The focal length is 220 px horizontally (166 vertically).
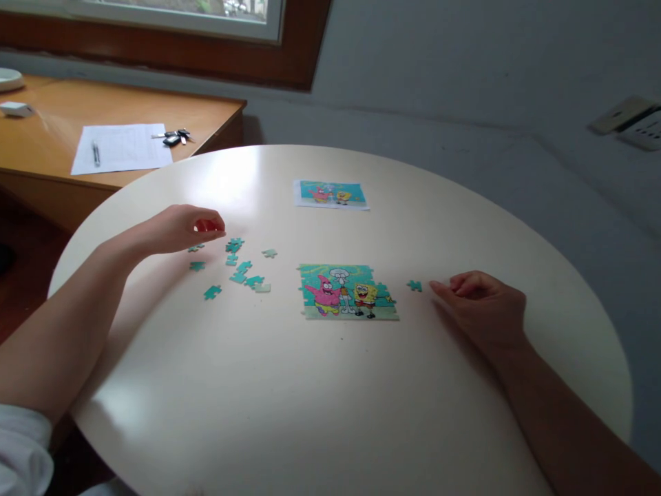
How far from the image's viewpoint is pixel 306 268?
319 millimetres

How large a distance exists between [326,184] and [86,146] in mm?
583

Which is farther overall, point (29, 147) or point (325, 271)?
point (29, 147)

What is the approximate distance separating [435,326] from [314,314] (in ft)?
0.502

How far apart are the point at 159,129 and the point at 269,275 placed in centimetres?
67.0

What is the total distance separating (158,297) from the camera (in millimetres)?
222

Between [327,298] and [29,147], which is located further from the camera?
[29,147]

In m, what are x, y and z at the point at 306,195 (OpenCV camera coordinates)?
(-0.047, -0.137, 0.440)

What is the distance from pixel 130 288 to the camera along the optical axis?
0.215 m

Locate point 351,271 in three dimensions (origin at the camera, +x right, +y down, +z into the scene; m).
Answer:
(0.028, 0.046, 0.339)

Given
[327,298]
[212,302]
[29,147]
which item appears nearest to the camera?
[212,302]

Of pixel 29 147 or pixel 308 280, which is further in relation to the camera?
pixel 29 147

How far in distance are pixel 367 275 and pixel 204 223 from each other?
25.1cm

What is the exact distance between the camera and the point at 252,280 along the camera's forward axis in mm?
280

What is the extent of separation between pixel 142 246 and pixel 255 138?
3.704ft

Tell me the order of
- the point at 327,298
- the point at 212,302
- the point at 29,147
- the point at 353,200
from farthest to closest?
1. the point at 29,147
2. the point at 353,200
3. the point at 327,298
4. the point at 212,302

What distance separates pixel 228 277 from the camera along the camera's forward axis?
27.2 centimetres

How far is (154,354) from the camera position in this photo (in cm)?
18.5

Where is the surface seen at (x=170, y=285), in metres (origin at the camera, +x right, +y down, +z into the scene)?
(-0.198, 0.064, 0.236)

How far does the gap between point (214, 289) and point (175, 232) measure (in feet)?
0.364

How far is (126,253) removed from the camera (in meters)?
0.167

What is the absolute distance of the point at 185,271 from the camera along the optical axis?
0.255 m

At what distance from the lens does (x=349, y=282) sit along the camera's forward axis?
0.325 m
